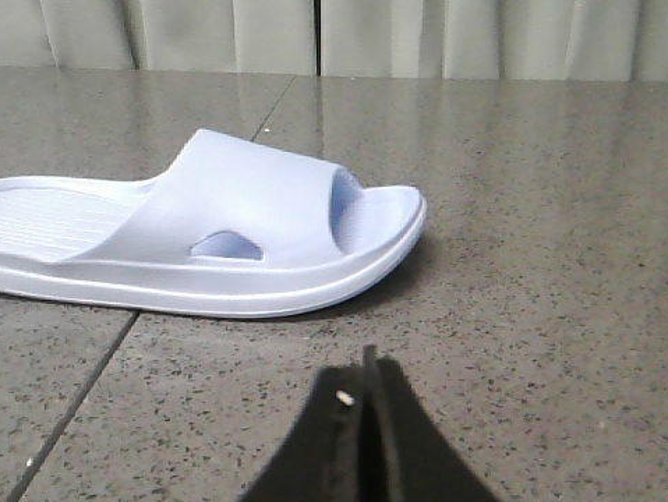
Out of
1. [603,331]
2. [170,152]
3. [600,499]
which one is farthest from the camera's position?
[170,152]

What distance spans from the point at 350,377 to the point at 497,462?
13.6 cm

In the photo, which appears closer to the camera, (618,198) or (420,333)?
(420,333)

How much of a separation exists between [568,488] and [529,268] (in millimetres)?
144

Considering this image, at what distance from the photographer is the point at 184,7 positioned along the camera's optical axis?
71.5cm

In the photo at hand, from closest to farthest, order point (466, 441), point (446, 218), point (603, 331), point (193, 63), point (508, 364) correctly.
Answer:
point (466, 441)
point (508, 364)
point (603, 331)
point (446, 218)
point (193, 63)

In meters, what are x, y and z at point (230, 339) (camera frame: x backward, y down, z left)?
(-0.288, 0.037, 0.043)

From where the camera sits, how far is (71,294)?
0.31m

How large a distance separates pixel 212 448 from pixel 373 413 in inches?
5.90

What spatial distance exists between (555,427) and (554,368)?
34 millimetres

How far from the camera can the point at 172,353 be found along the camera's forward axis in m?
0.28

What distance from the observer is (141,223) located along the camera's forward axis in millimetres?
292

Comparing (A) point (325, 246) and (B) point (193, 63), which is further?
(B) point (193, 63)

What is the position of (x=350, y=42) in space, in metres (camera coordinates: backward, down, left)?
(-0.709, -0.217, -0.017)

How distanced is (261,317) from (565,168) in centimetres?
26.9

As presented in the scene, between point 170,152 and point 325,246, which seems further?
point 170,152

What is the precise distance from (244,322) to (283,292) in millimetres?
23

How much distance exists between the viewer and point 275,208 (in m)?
0.30

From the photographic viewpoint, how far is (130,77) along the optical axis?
2.321ft

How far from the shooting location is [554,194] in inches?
16.76

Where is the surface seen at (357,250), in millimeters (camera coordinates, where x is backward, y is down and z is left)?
(-306, 0, -11)

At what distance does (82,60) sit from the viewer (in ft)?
2.45

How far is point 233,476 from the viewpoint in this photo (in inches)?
8.68
